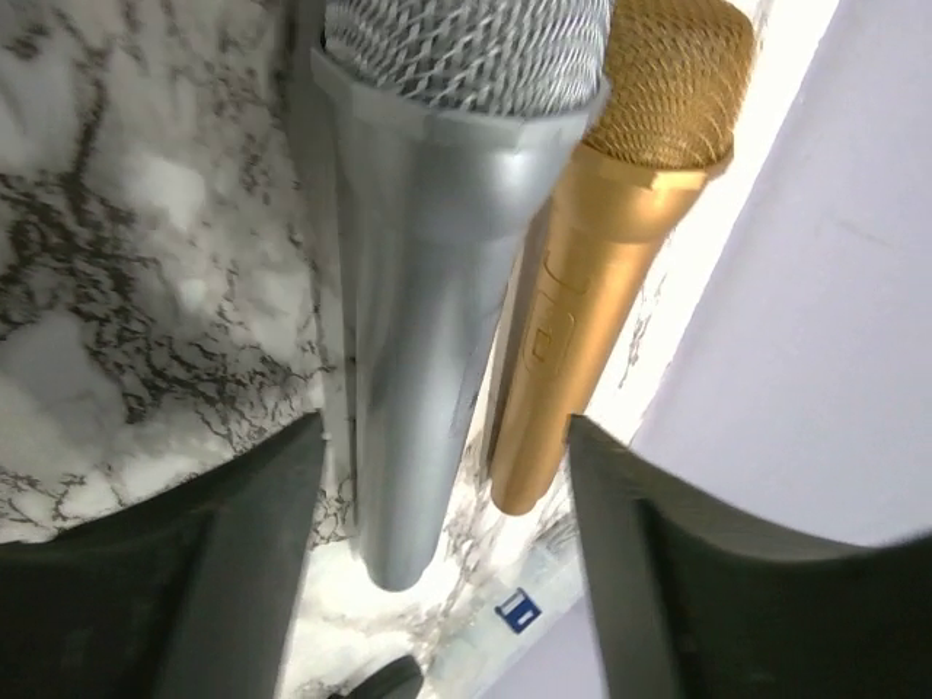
Q1. A lid slides in horizontally and hides the gold microphone seen at (x=680, y=54) only after hiding the grey microphone seen at (x=463, y=101). From which side of the image does it enter: left or right?
A1. left

Q2. Which way do you tap the grey microphone seen at (x=463, y=101), left or right in this view, to open the gap between it and the gold microphone seen at (x=680, y=54)?
A2. left

